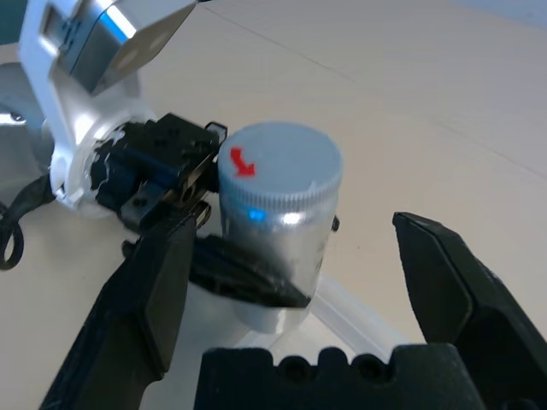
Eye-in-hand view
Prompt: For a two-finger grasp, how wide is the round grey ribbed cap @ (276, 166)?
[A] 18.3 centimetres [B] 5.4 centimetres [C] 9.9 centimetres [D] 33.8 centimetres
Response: [B] 5.4 centimetres

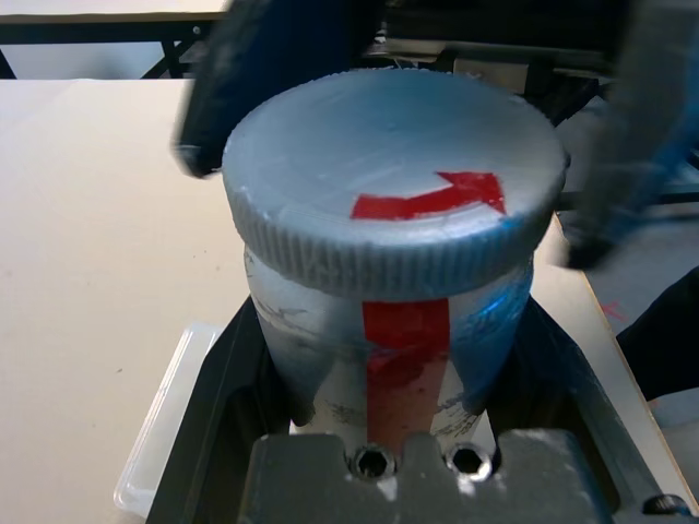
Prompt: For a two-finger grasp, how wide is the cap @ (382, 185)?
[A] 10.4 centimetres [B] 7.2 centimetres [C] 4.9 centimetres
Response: [C] 4.9 centimetres

